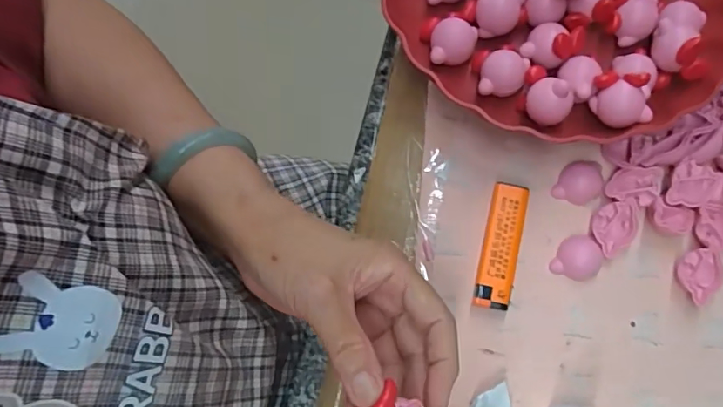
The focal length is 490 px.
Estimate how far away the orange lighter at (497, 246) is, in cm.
31.4
